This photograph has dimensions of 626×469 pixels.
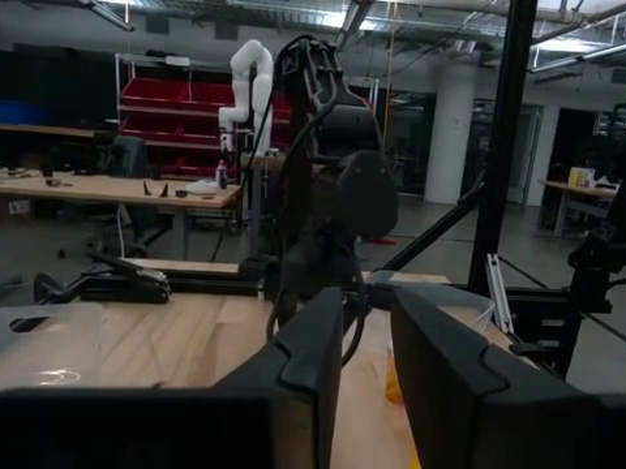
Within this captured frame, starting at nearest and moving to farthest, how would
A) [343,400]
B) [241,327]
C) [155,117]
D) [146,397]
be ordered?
[146,397] → [343,400] → [241,327] → [155,117]

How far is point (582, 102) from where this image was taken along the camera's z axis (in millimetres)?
4849

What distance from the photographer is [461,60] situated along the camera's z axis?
191.03 inches

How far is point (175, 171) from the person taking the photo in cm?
346.8

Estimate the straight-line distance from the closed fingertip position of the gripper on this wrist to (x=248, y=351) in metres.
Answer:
0.498

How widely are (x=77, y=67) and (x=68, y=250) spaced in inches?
74.83

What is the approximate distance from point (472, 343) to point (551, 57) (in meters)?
5.796

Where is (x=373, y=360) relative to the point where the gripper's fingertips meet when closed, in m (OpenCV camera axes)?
(0.068, 0.153, 0.466)

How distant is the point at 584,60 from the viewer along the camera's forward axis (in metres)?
4.665

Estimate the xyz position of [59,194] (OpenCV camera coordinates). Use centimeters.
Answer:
(-112.3, -17.6, 192.1)

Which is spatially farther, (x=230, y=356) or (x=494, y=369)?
(x=230, y=356)

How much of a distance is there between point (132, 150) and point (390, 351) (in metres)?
2.875

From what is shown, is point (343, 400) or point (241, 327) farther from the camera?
point (241, 327)

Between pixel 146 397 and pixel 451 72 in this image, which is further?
pixel 451 72

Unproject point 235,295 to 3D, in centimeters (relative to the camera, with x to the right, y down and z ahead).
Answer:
(-13.8, 10.9, 76.6)

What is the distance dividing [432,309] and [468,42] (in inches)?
218.26

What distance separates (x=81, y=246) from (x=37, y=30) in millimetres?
2388

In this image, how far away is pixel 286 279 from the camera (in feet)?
1.379

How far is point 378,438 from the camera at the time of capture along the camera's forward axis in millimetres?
423

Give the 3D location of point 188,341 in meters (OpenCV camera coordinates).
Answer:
(-0.171, 0.149, 0.589)

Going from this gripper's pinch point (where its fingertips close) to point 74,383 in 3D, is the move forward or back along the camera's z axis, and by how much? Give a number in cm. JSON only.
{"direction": "forward", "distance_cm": 36.9}

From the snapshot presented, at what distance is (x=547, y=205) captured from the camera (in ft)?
15.952

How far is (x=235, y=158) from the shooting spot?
2498mm

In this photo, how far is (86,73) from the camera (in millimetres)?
4142

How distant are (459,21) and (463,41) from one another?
0.758ft

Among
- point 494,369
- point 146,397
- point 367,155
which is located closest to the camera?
point 146,397

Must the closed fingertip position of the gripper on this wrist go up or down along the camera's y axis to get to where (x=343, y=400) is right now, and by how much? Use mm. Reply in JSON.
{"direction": "down", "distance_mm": 171}
